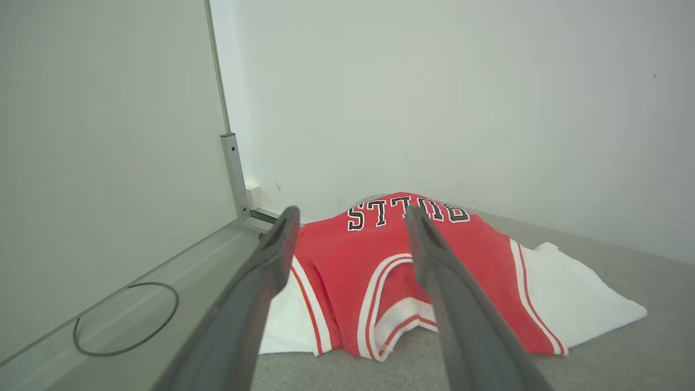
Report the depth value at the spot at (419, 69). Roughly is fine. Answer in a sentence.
Judging by eye, the spot at (419, 69) is 57 cm from the camera.
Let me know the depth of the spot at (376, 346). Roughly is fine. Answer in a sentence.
The z-distance from the camera to the spot at (376, 346) is 23 cm.
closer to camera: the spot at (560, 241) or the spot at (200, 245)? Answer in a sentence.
The nearer to the camera, of the spot at (560, 241) and the spot at (200, 245), is the spot at (560, 241).
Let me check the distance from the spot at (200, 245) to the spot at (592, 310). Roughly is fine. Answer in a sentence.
A string stretched from the spot at (200, 245) to the spot at (592, 310) would measure 93 cm.
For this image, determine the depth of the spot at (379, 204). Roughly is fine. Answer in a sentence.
In camera coordinates, the spot at (379, 204) has a depth of 35 cm.
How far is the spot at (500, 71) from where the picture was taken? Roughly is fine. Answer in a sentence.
Judging by eye, the spot at (500, 71) is 50 cm from the camera.
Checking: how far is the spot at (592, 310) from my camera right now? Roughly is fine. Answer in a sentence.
The spot at (592, 310) appears at a camera distance of 26 cm.
